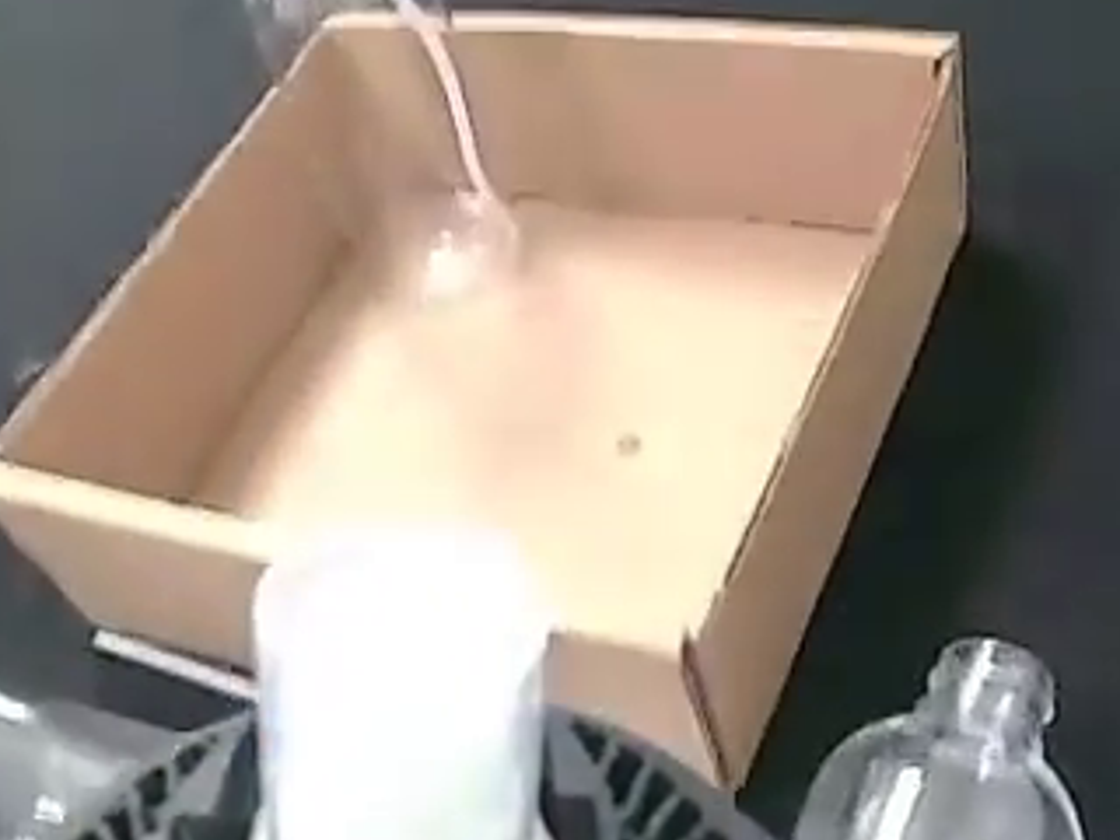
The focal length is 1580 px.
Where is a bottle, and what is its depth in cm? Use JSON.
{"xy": [943, 834], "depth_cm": 22.3}
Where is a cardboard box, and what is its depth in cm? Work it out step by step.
Location: (663, 411)
Edge pixels: (151, 246), (886, 423)
Size in pixels = √((886 - 151)² + (423 - 246)²) = 756 px
Real size ≈ 14.7 cm
Depth = focal length · real size / size in pixels = 1580 · 14.7 / 756 = 30.7 cm
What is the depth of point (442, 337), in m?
0.344
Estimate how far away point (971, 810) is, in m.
0.224
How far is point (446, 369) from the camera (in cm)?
33.8
